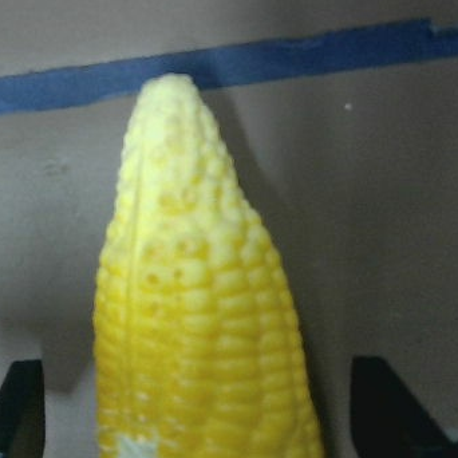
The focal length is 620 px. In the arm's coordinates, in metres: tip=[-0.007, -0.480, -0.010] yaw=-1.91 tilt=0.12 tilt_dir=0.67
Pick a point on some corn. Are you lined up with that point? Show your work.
Corn: pixel (205, 401)
Spot straight below the gripper: (193, 383)
Offset right in the picture ≈ 0.004 m
Offset up in the picture ≈ 0.014 m (as if seen from straight overhead; perspective puts the point's pixel below the landing spot)
Picture right, in the arm's axes = (cos(yaw), sin(yaw)) = (cos(-1.91), sin(-1.91)) = (-0.333, -0.943)
Picture up, in the arm's axes = (-sin(yaw), cos(yaw)) = (0.943, -0.333)
Move = offset right × picture right + offset up × picture up = 0.004 × (-0.333, -0.943) + 0.014 × (0.943, -0.333) = (0.012, -0.008) m
New position = tip + move = (-0.007, -0.480) + (0.012, -0.008) = (0.005, -0.488) m
Distance to move = √(0.012² + (-0.008)²) = 0.014 m
Lined up (within 0.02 m)? 0.014 < 0.02, so yes
